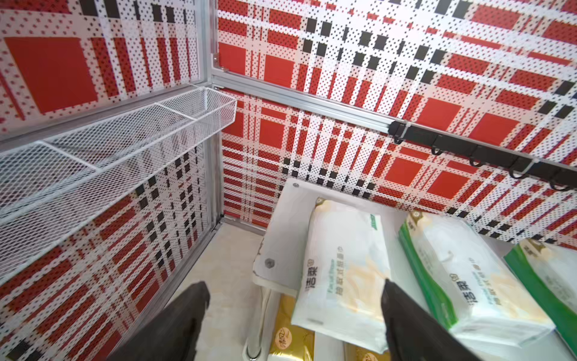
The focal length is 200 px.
Input: fingers to the white pack at pixel (345, 267) how far
(a) 0.08 meters
(b) 0.12 meters
(c) 0.05 meters
(d) 0.03 meters
Output: b
